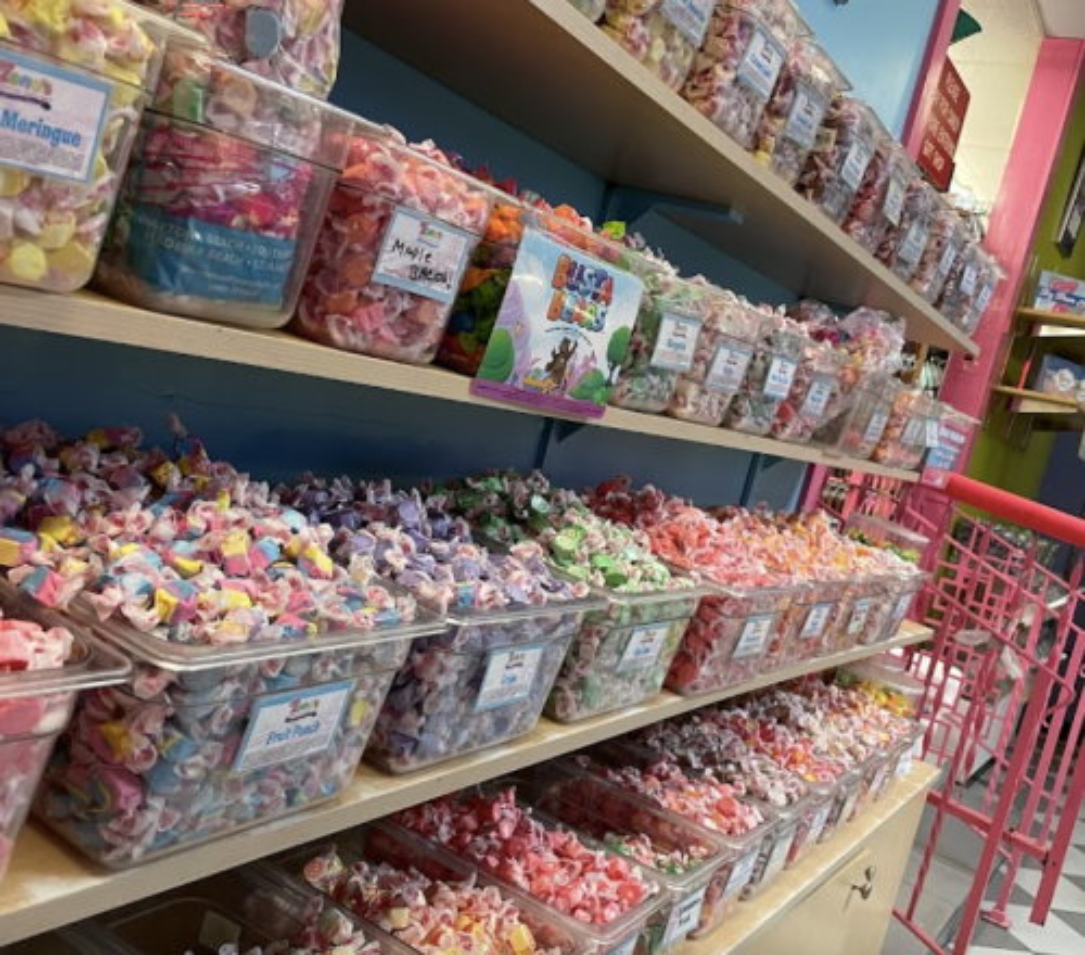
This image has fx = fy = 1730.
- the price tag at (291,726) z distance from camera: 113.5 centimeters.
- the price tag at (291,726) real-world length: 9.0 centimeters.
